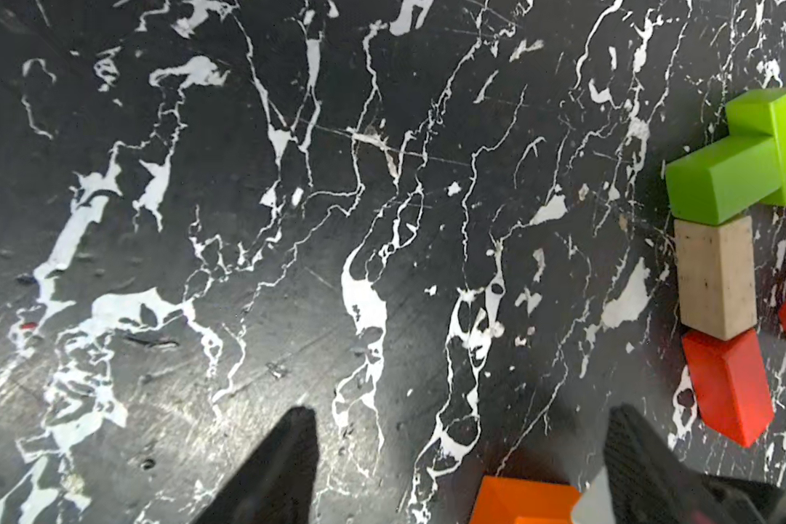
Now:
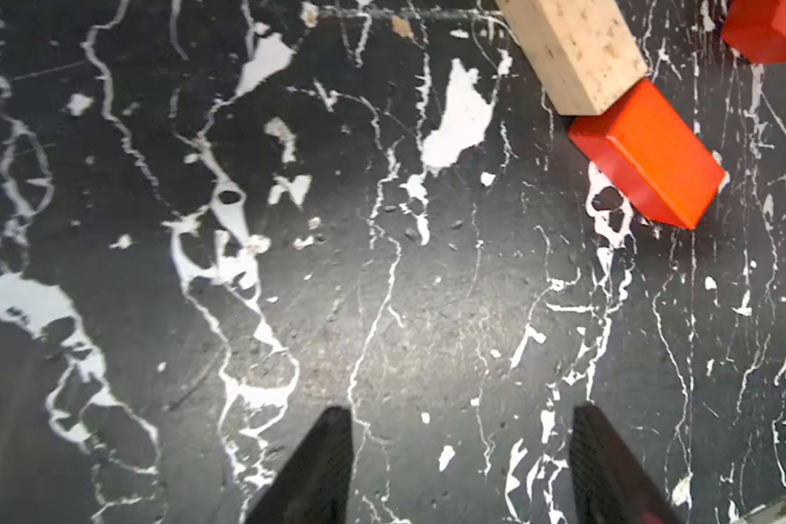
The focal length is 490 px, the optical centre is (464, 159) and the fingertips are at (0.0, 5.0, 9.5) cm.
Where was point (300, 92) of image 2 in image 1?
[560, 238]
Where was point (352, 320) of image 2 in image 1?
[521, 413]
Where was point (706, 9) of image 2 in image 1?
[774, 290]
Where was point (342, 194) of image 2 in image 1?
[553, 318]
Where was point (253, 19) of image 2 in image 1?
[556, 181]
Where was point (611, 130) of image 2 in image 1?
[727, 354]
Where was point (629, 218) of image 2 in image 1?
[693, 419]
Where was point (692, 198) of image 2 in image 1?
[753, 427]
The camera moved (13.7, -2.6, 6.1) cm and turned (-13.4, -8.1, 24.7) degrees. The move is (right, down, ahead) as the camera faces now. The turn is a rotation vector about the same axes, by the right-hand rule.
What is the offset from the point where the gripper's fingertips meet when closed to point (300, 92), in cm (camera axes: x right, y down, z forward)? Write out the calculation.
Match in image 1: (560, 238)
Lens distortion: small
With the camera's turn undone = (560, 238) rotated by (13.4, 8.1, -24.7) degrees = (633, 62)
Disparity in x = 633 - 300 = 333 px
Pixels from centre = 633 - 464 = 169 px
Depth = (focal length * move right - pixels from centre * move ahead) / disparity = (490 * 13.7 - 169 * 6.1) / 333 = (6713 - 1030.9) / 333 = 5682.1 / 333 = 17.1 cm
Right of the camera = (x - centre x) * depth / focal length = (300 - 464) * 17.1 / 490 = -5.7 cm
Down from the camera = (y - centre y) * depth / focal length = (92 - 159) * 17.1 / 490 = -2.3 cm
From the fingertips = (right, down, depth) - fingertips = (-5.7, -2.3, 17.1) - (0.0, 5.0, 9.5) = (-5.7, -7.3, 7.6) cm
Between the fingers? no
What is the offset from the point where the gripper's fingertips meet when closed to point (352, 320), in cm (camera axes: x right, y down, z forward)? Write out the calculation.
Match in image 1: (521, 413)
Lens distortion: small
With the camera's turn undone = (521, 413) rotated by (13.4, 8.1, -24.7) degrees = (658, 233)
Disparity in x = 658 - 352 = 306 px
Pixels from centre = 658 - 464 = 194 px
Depth = (focal length * move right - pixels from centre * move ahead) / disparity = (490 * 13.7 - 194 * 6.1) / 306 = (6713 - 1183.4) / 306 = 5529.6 / 306 = 18.1 cm
Right of the camera ~ -4.1 cm
Down from the camera ~ 5.6 cm
From the fingertips = (right, down, depth) - fingertips = (-4.1, 5.6, 18.1) - (0.0, 5.0, 9.5) = (-4.1, 0.6, 8.6) cm
Between the fingers? no
